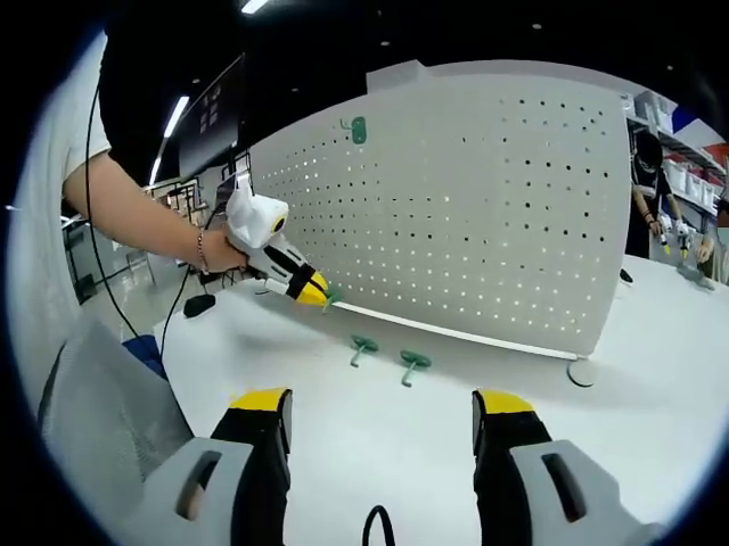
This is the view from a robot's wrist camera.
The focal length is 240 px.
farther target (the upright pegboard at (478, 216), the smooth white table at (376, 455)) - The upright pegboard
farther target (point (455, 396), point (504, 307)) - Point (504, 307)
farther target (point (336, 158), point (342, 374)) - Point (336, 158)
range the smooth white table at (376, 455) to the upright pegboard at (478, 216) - 29.2 centimeters
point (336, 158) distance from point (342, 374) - 33.0 centimeters
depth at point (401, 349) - 34.2 centimeters
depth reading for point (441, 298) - 34.8 centimeters
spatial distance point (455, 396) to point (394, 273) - 20.5 centimeters
